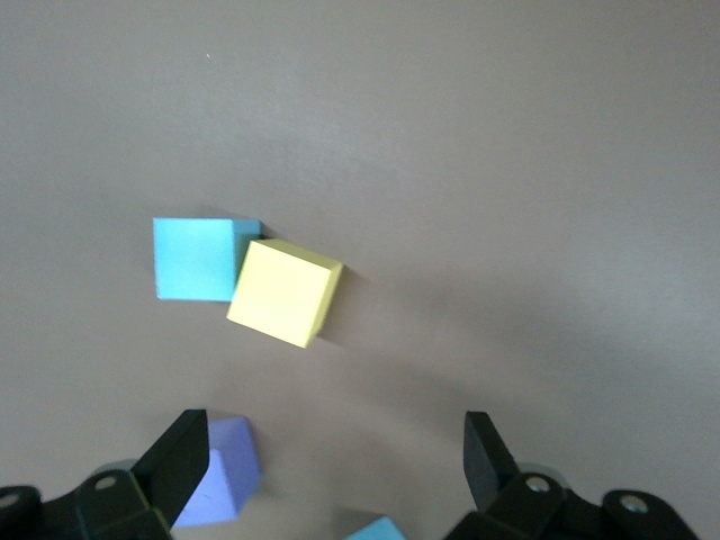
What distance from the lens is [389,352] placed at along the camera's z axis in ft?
1.228

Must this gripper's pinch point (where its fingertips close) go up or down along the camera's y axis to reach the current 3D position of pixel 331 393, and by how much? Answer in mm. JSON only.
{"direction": "down", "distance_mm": 42}

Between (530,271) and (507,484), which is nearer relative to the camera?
(507,484)

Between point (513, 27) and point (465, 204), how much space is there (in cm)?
14.0

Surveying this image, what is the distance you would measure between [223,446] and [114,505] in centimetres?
27.5

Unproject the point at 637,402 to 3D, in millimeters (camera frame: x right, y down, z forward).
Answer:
(228, 106, 360)

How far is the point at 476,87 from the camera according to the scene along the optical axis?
34.3cm

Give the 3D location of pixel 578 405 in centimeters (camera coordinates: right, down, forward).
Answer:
(18.1, 11.0, 36.4)

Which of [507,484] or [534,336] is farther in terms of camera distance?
[534,336]

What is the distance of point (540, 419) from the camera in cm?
36.9

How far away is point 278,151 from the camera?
1.191 ft

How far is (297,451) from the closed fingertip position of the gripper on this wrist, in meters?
0.254

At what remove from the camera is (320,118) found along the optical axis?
35.7 cm

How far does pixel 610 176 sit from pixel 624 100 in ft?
0.189

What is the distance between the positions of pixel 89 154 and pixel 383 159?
25.7 cm

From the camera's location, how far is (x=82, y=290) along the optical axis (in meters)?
0.394

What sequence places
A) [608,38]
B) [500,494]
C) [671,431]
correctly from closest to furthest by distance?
[500,494] → [608,38] → [671,431]

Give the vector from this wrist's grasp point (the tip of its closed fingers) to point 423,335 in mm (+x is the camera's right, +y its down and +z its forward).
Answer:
(61, -11, 206)

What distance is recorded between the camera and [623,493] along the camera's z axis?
101mm

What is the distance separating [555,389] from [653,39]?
28.3 cm

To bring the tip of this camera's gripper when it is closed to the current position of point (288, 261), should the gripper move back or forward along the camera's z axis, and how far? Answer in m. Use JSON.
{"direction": "forward", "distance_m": 0.146}

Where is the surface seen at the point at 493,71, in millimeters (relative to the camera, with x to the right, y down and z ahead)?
(102, -160, 340)

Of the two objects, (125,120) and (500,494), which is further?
(125,120)

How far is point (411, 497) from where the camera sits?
38.8cm

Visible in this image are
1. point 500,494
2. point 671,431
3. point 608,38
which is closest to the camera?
point 500,494

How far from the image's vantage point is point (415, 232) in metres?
0.360

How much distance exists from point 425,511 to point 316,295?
0.230 meters
